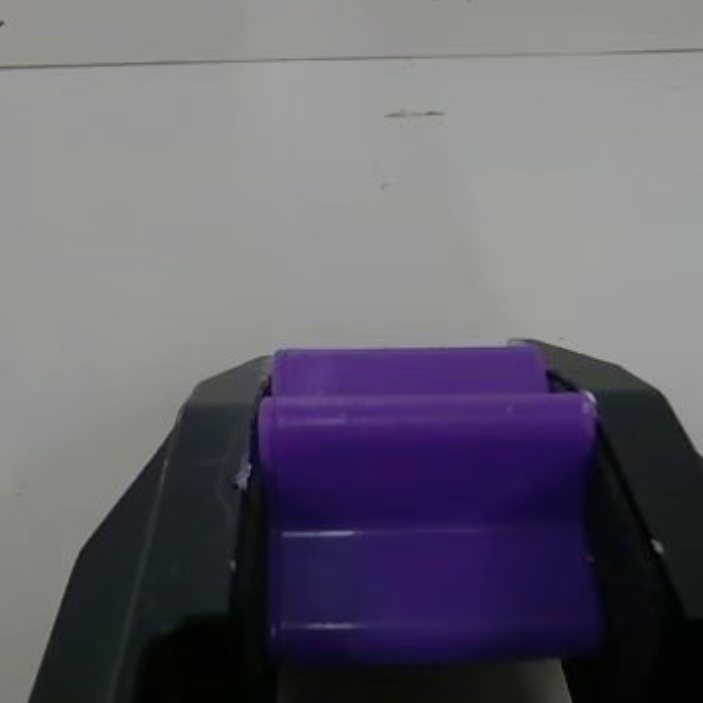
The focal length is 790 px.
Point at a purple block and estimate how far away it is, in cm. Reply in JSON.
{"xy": [425, 471], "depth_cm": 7.2}
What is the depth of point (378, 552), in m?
0.073
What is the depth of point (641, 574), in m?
0.061
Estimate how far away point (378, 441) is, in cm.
7.1
